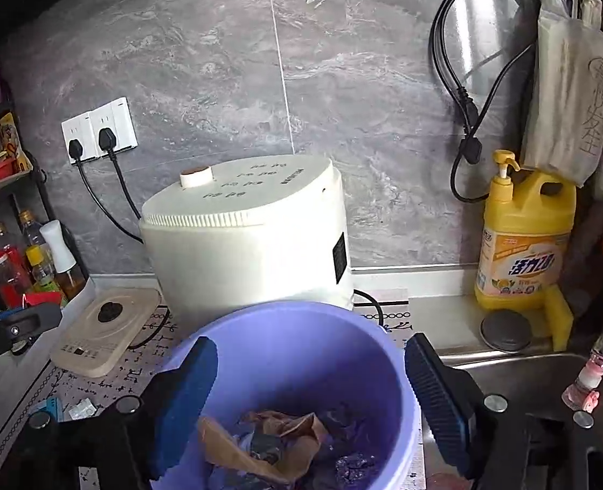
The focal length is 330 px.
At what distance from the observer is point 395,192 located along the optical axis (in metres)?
0.462

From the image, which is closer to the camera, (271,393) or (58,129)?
(271,393)

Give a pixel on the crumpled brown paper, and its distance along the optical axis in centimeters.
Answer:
[296,460], 21.9 centimeters

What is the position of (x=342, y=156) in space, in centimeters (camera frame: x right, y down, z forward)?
(5.7, -12.5, 45.1)

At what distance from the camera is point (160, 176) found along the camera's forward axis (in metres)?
0.509

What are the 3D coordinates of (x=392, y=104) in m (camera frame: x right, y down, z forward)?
(0.120, -0.189, 0.404)

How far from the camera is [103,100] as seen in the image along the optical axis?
0.455m

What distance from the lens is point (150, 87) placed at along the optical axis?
1.435ft

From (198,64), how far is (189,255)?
12.11 inches

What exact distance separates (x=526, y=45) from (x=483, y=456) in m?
0.493

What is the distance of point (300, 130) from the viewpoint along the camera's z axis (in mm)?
443

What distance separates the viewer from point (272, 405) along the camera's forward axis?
12.24 inches

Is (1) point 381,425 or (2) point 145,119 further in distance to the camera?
(2) point 145,119

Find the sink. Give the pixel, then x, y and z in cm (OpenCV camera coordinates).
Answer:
(552, 378), at (36.9, 19.6, 35.3)

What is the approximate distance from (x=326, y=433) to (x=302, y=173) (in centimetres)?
24.2

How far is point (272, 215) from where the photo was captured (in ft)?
0.853

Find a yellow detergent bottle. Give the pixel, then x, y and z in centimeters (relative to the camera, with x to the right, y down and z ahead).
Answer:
[522, 238], at (29.6, -1.0, 37.1)

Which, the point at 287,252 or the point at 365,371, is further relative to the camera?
the point at 287,252

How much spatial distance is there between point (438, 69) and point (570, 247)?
32.7 cm

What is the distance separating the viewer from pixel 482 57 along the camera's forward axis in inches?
13.47
